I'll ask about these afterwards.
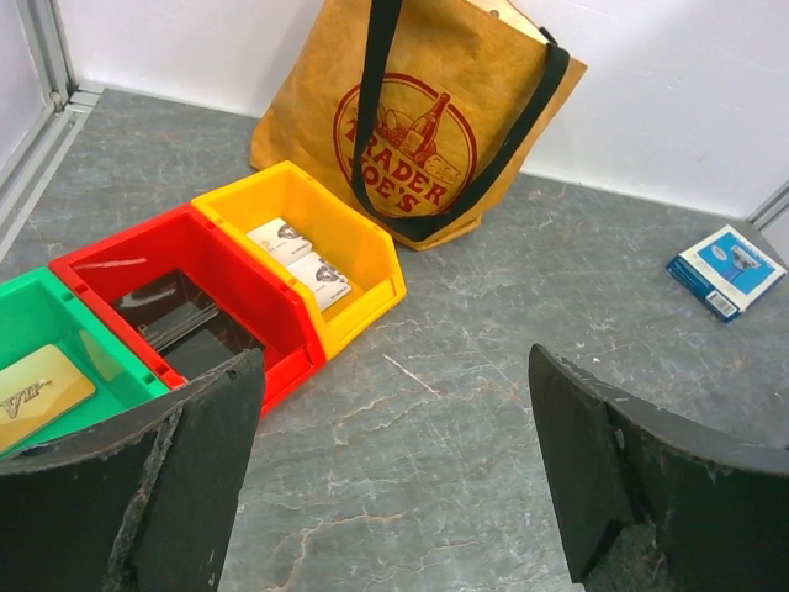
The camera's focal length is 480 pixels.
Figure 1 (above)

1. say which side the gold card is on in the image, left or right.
Left.
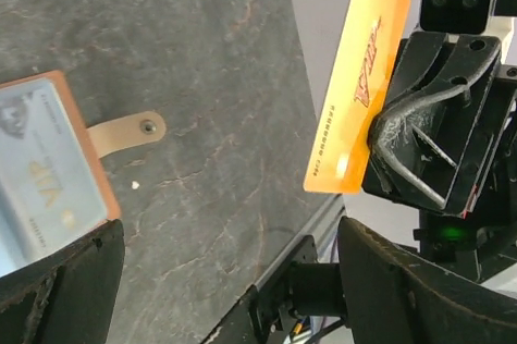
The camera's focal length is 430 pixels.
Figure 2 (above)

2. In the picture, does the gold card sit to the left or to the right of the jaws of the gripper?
Right.
